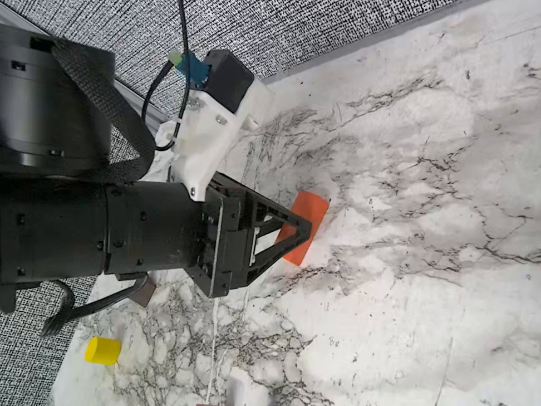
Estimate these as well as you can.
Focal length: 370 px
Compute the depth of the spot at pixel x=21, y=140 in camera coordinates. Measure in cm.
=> 20.0 cm
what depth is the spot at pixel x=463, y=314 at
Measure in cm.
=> 20.8 cm
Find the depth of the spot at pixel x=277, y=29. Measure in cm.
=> 48.0 cm
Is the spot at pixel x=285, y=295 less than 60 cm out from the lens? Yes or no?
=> yes
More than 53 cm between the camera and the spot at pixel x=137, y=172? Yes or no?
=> no
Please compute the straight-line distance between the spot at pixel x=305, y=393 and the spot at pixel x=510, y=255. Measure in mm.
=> 170 mm
